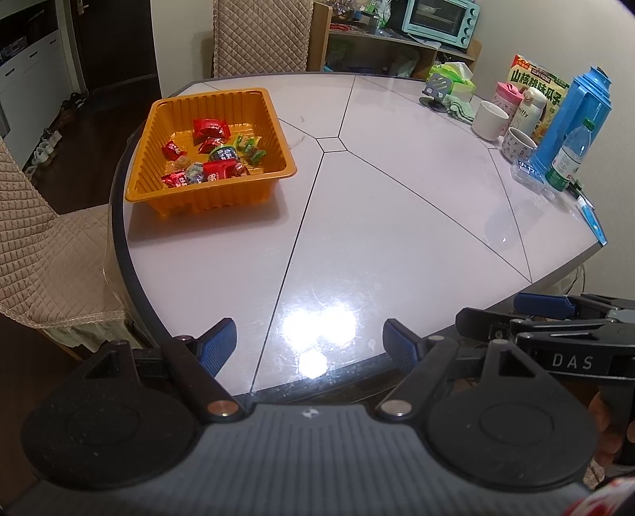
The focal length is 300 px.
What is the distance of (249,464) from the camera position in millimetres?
43

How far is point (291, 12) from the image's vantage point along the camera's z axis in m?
0.99

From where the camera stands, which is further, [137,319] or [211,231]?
[211,231]

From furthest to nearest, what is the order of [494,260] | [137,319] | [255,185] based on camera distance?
[494,260] → [255,185] → [137,319]

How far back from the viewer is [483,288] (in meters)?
0.37

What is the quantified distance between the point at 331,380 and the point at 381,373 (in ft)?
0.18

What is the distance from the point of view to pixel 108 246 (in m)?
0.35

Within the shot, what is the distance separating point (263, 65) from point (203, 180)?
1.07m

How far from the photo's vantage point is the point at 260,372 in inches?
10.94

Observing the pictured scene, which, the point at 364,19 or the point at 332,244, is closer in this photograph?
the point at 332,244

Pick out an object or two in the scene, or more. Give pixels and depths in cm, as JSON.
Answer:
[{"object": "wrapped snacks", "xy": [227, 154], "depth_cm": 43.5}, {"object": "table", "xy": [396, 222], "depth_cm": 42.0}]

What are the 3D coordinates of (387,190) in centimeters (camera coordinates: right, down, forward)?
(12.6, -9.6, 45.8)

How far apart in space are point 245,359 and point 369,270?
0.602ft

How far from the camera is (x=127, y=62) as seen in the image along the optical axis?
2071mm

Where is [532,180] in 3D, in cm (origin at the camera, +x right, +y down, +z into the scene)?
(51.6, -16.1, 52.7)

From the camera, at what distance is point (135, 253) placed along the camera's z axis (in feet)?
1.11

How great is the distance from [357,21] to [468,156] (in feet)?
3.47

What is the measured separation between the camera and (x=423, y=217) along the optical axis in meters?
0.43
